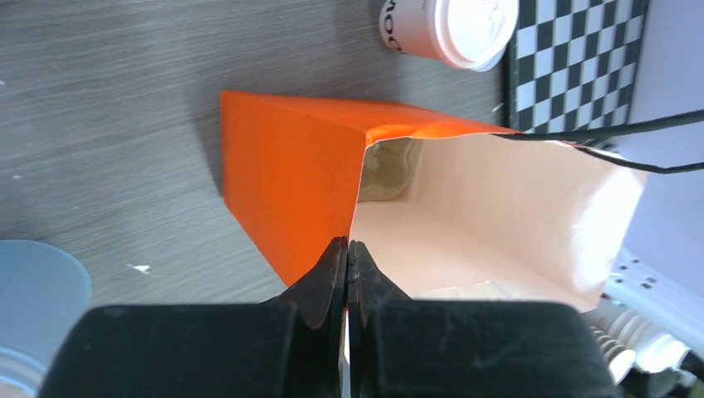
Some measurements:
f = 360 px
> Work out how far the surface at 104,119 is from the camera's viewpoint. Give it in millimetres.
Approx. 304 millimetres
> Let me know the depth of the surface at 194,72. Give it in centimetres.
Approx. 32.4 centimetres
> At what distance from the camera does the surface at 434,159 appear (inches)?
Approx. 15.0 inches
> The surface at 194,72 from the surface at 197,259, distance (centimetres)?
Approx. 19.1 centimetres
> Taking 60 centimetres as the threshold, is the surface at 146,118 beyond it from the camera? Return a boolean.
False
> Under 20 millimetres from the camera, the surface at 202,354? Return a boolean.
False
